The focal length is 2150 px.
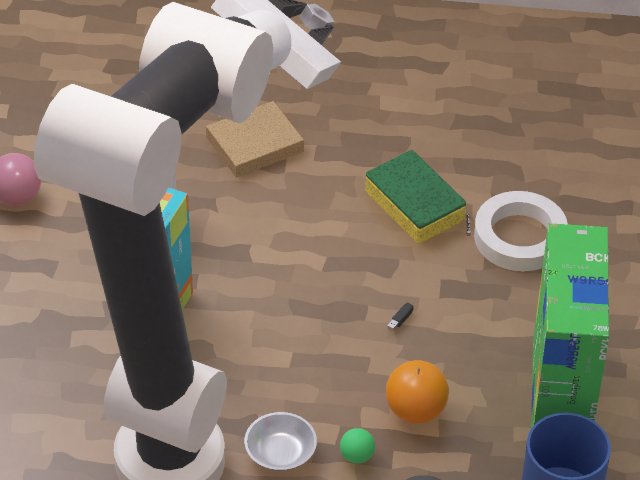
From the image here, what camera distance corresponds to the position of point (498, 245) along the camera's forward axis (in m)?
2.639

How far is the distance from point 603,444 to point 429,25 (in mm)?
806

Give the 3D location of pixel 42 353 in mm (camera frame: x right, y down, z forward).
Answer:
(-329, 135, 2546)

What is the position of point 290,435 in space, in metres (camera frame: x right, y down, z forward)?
(-0.034, 0.224, 2.461)

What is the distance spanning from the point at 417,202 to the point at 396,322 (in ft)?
0.592

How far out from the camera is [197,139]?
110.01 inches

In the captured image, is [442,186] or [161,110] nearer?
[161,110]

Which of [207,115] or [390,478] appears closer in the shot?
[390,478]

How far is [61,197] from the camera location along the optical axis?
2721 millimetres

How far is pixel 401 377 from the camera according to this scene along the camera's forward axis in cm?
244.6

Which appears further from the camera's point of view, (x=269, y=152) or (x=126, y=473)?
(x=269, y=152)

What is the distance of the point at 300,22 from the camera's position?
2.952 m

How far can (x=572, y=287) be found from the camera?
2.349m

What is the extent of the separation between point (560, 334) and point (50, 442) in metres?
0.600

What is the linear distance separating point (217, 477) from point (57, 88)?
689 millimetres

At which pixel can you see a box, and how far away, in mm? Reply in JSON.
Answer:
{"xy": [571, 322], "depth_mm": 2314}

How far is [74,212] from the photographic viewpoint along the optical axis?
2703 millimetres

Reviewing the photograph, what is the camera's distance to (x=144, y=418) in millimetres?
2313
